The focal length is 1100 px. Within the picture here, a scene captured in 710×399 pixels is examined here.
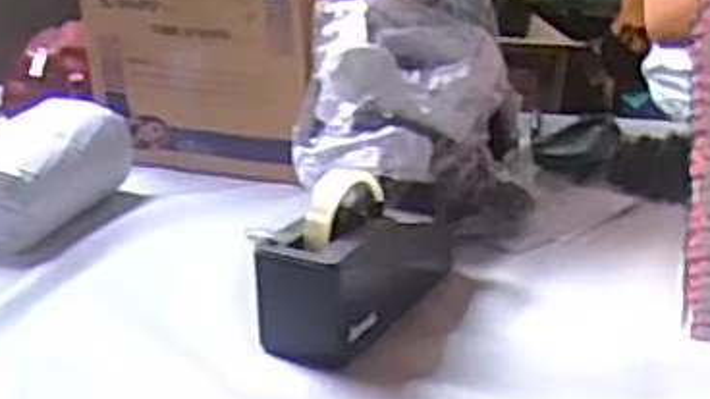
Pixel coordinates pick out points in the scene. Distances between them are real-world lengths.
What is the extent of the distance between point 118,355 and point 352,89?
0.329 meters

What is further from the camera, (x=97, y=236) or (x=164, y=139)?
(x=164, y=139)

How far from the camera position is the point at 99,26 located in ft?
3.888

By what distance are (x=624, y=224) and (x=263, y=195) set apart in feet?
1.187

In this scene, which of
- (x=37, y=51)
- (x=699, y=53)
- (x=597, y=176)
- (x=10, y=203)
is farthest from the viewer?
(x=37, y=51)

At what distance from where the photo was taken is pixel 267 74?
113.2 centimetres

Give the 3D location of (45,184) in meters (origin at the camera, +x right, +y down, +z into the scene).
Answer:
(-0.289, -0.014, 1.029)

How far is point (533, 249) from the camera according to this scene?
39.03 inches

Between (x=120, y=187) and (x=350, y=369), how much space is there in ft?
1.428

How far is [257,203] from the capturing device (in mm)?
1107

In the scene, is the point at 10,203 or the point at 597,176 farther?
the point at 597,176

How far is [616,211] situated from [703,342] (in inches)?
9.70

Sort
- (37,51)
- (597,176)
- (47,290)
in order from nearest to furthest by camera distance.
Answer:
(47,290), (597,176), (37,51)

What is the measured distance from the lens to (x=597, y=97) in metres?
2.313

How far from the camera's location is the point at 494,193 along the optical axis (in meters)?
1.027

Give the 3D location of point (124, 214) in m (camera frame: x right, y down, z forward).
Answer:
(-0.230, 0.016, 1.098)

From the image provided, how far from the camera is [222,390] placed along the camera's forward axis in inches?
30.87

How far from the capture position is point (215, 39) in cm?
113.9

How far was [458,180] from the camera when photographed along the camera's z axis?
1.017 m

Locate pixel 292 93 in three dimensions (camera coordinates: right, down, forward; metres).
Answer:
(-0.064, -0.109, 1.128)

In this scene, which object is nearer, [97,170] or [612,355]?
[612,355]

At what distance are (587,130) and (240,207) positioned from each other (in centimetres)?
38.5

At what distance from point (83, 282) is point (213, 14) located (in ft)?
1.115
